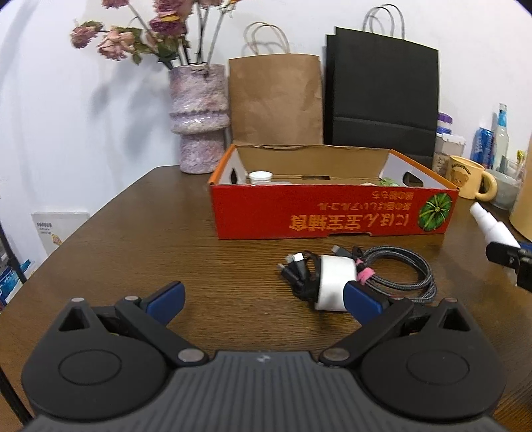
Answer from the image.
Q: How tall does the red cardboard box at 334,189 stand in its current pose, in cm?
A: 7.1
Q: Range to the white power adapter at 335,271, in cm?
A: 17.7
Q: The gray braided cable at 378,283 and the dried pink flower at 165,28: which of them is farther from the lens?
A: dried pink flower
